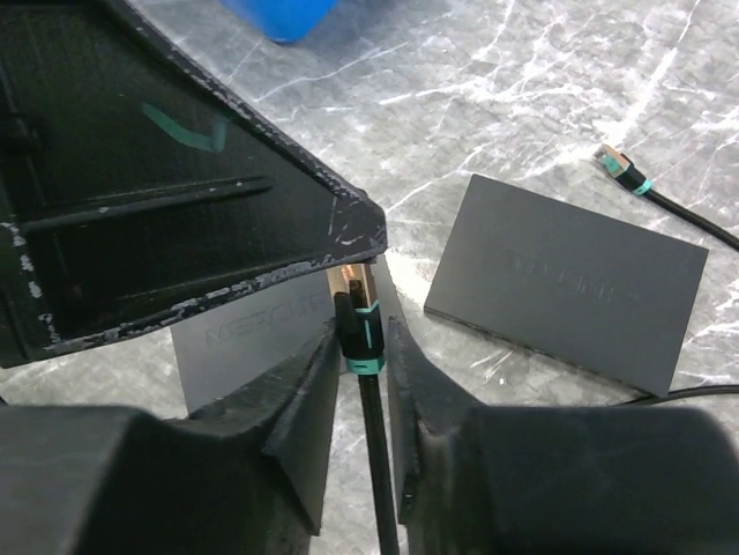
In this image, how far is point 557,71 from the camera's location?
349 mm

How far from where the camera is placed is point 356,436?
0.312 meters

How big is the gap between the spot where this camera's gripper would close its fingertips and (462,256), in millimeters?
169

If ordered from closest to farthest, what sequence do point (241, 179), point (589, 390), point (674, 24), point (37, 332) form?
point (37, 332) < point (241, 179) < point (589, 390) < point (674, 24)

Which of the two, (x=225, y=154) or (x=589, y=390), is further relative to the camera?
(x=589, y=390)

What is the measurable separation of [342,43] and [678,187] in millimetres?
281

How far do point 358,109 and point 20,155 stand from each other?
0.306 meters

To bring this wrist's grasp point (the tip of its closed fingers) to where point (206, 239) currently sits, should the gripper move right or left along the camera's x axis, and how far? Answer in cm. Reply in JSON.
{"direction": "left", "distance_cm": 3.2}

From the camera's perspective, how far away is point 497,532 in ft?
0.095

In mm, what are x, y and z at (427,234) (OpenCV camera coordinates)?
(36, -30, 334)

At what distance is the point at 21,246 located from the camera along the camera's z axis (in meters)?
0.074

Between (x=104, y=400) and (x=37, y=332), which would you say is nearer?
(x=37, y=332)

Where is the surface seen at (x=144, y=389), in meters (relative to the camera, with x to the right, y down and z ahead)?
(-0.173, 0.084, 0.334)

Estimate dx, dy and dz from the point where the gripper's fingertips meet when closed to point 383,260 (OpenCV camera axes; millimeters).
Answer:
(9, -29, 178)

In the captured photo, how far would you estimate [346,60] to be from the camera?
1.214 feet

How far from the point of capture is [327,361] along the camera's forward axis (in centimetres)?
11.7

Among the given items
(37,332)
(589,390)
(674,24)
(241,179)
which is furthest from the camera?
(674,24)

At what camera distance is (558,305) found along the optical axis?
291 mm

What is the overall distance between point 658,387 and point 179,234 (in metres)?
0.289

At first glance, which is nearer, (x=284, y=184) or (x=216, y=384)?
(x=284, y=184)

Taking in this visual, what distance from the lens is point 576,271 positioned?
0.963 feet

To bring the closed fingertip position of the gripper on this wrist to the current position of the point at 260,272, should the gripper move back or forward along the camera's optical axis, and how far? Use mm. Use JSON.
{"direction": "back", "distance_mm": 42}

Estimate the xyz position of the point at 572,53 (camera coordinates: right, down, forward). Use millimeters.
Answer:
(151, -172, 351)

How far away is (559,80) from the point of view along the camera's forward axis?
0.347 m

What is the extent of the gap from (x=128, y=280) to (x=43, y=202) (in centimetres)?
2.0

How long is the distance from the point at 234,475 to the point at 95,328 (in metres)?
0.053

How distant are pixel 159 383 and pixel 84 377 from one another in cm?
6.1
